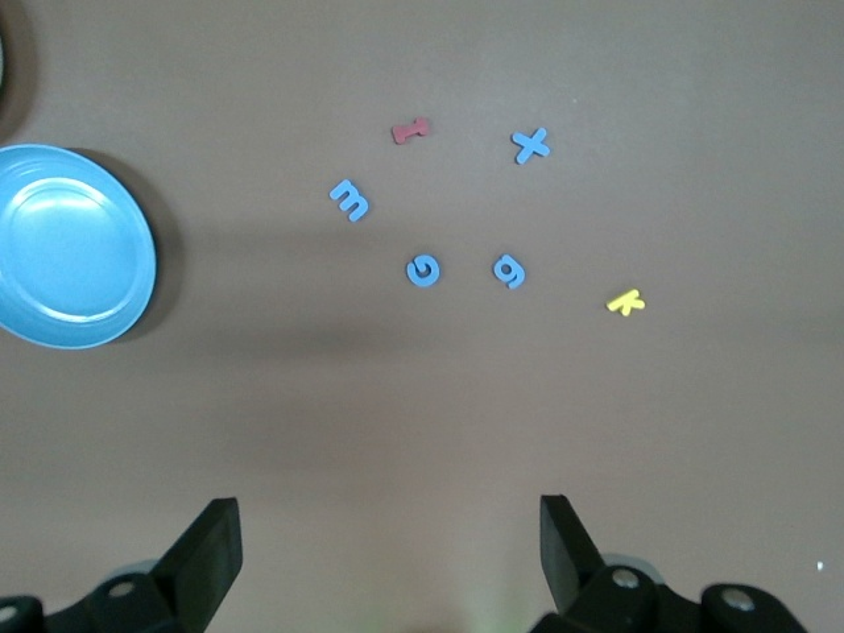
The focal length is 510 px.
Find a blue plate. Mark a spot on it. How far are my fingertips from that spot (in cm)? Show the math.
Where the fingertips would meet: at (391, 504), depth ≈ 16.4 cm
Blue plate: at (77, 251), depth ≈ 50.3 cm
Forward = object depth - fingertip depth = 50.3 - 16.4 = 33.9 cm
Right of the fingertips ≈ -33.6 cm
Down from the fingertips ≈ -12.7 cm
Total distance = √(forward² + right² + down²) = √(33.9² + (-33.6)² + (-12.7)²) = 49.4 cm
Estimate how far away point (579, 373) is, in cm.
54.7
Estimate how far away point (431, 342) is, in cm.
53.8
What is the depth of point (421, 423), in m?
0.565
